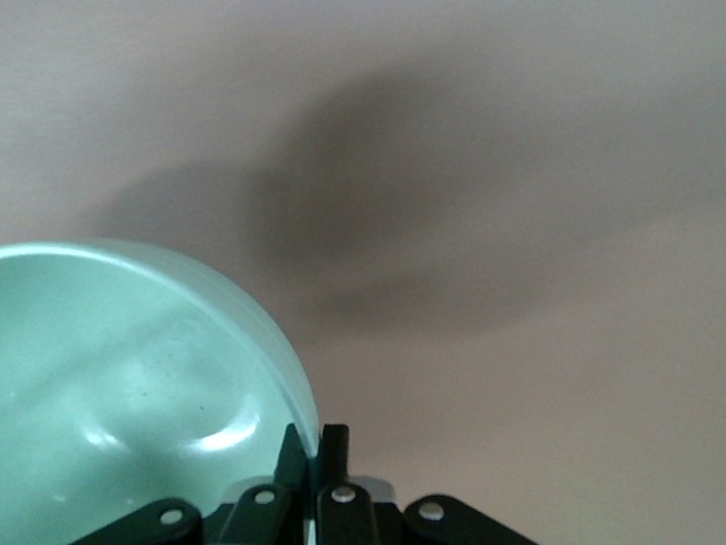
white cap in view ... Nope.
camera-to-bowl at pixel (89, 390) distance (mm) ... 189
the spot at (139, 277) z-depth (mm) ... 168
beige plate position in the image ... No beige plate in this image.
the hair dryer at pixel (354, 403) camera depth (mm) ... No hair dryer visible.
